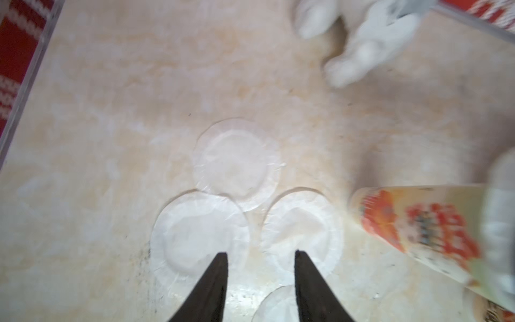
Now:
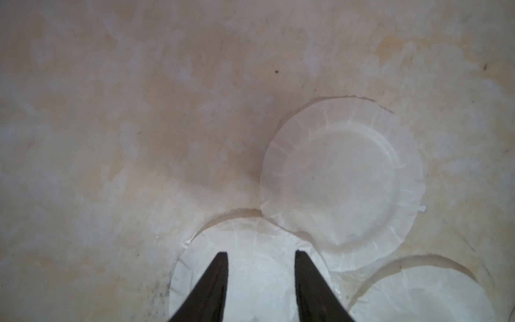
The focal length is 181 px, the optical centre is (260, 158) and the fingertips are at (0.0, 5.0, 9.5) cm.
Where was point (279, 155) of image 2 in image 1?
[199, 155]
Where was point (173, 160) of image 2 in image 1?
[140, 174]
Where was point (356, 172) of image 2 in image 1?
[243, 153]
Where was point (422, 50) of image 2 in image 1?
[259, 90]
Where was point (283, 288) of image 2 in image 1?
[219, 229]
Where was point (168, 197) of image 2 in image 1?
[140, 195]
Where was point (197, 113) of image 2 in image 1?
[150, 145]
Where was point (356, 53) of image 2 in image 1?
[228, 97]
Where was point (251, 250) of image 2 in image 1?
[195, 212]
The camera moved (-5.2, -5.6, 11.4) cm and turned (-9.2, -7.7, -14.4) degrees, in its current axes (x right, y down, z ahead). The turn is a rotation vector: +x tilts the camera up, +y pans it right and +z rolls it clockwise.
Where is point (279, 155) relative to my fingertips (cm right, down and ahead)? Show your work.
In image 1: (199, 155)
Lens distortion: small
Without the rotation = (199, 155) rotated by (9.2, 7.7, 14.4) degrees = (230, 114)
Shift in x = 230 - 279 = -49 px
Pixels from centre = 230 - 260 = -30 px
Depth = (focal length · move right - pixels from centre · move ahead) / shift = (181 · (-5.2) - (-30) · 11.4) / (-49) = (-941.2 - (-342)) / (-49) = -599.2 / (-49) = 12.2 cm
Right of the camera = (x - centre x) · depth / focal length = (279 - 260) · 12.2 / 181 = 1.3 cm
Down from the camera = (y - centre y) · depth / focal length = (155 - 158) · 12.2 / 181 = -0.2 cm
From the fingertips = (right, down, depth) - fingertips = (1.3, -0.2, 12.2) - (0.0, 5.0, 9.5) = (1.3, -5.2, 2.7) cm
Is that point where the fingertips would close? no
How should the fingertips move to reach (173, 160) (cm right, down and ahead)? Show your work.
In image 1: (140, 174)
Lens distortion: small
Without the rotation = (140, 174) rotated by (9.2, 7.7, 14.4) degrees = (174, 119)
Shift in y = 119 - 160 = -41 px
Pixels from centre = 119 - 158 = -39 px
Depth = (focal length · move down - pixels from centre · move ahead) / shift = (181 · (-5.6) - (-39) · 11.4) / (-41) = (-1013.6 - (-444.6)) / (-41) = -569 / (-41) = 13.9 cm
Right of the camera = (x - centre x) · depth / focal length = (173 - 260) · 13.9 / 181 = -6.7 cm
Down from the camera = (y - centre y) · depth / focal length = (160 - 158) · 13.9 / 181 = 0.2 cm
From the fingertips = (right, down, depth) - fingertips = (-6.7, 0.2, 13.9) - (0.0, 5.0, 9.5) = (-6.7, -4.8, 4.4) cm
Is that point where the fingertips would close? no
